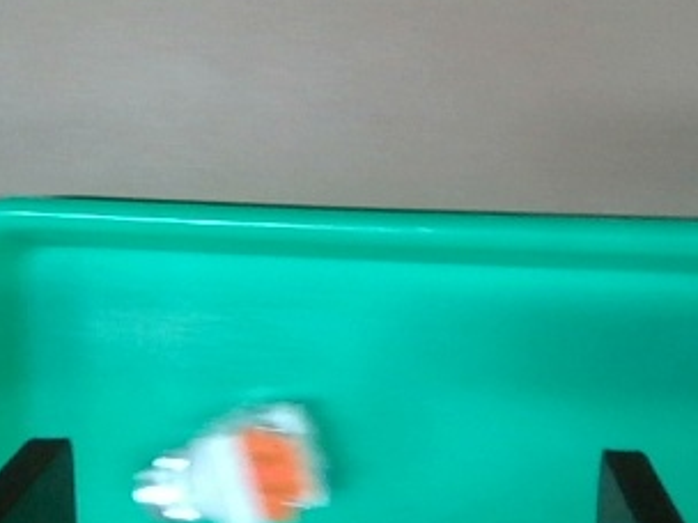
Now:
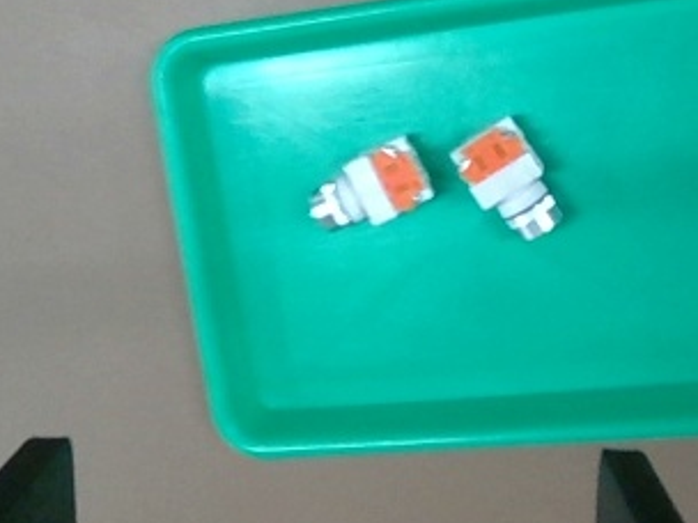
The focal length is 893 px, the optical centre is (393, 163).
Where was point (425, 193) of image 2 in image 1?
[316, 498]
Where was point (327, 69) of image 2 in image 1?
[204, 283]
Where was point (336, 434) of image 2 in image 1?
out of view
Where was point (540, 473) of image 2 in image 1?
out of view
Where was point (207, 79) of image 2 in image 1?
[28, 265]
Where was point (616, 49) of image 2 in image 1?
[617, 329]
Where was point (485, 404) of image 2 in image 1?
out of view
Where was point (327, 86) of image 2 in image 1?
[200, 306]
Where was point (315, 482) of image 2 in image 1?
out of view
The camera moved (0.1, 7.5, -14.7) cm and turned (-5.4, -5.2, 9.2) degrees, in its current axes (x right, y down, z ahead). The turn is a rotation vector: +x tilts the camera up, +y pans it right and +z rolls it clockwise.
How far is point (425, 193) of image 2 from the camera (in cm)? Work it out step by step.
In image 1: (316, 498)
Lens distortion: small
Without the rotation = (316, 498) rotated by (5.4, 5.2, -9.2) degrees = (444, 406)
Parallax in y = 406 − 193 = 213 px
Pixels from centre = 406 − 163 = 243 px
Depth = (focal length × move down − pixels from centre × move ahead) / parallax = (893 × 7.5 − 243 × (-14.7)) / 213 = (6697.5 − (-3572.1)) / 213 = 10269.6 / 213 = 48.2 cm
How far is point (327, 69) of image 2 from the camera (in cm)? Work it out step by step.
In image 1: (204, 283)
Lens distortion: small
Without the rotation = (204, 283) rotated by (5.4, 5.2, -9.2) degrees = (303, 219)
Parallax in y = 219 − 69 = 150 px
Pixels from centre = 219 − 163 = 56 px
Depth = (focal length × move down − pixels from centre × move ahead) / parallax = (893 × 7.5 − 56 × (-14.7)) / 150 = (6697.5 − (-823.2)) / 150 = 7520.7 / 150 = 50.1 cm
